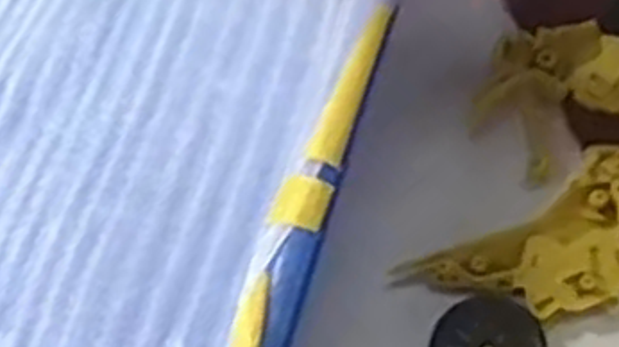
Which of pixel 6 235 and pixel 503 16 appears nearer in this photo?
pixel 6 235

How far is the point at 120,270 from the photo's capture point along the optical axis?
366mm

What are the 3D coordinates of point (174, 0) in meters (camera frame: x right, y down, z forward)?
(-0.048, -0.062, 0.408)

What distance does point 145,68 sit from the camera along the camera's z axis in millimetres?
398

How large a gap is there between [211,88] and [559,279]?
0.443 ft

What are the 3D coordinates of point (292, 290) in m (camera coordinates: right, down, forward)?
(-0.005, 0.033, 0.326)

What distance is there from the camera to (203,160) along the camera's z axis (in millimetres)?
379

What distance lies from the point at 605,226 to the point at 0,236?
0.670 ft

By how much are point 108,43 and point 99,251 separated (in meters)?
0.080

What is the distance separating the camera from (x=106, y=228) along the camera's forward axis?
0.372 meters

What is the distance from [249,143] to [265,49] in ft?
0.117

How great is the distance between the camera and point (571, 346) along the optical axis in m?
0.383

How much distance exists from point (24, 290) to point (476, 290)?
0.149 m

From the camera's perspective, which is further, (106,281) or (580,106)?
(580,106)

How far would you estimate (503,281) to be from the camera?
0.386 metres

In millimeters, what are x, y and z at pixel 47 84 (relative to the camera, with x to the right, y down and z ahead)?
(-92, -31, 402)

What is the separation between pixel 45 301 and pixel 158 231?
0.135ft

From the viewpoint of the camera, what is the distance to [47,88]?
1.317ft

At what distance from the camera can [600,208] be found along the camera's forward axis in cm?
39.0

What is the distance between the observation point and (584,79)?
0.405 m

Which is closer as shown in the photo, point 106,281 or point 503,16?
point 106,281
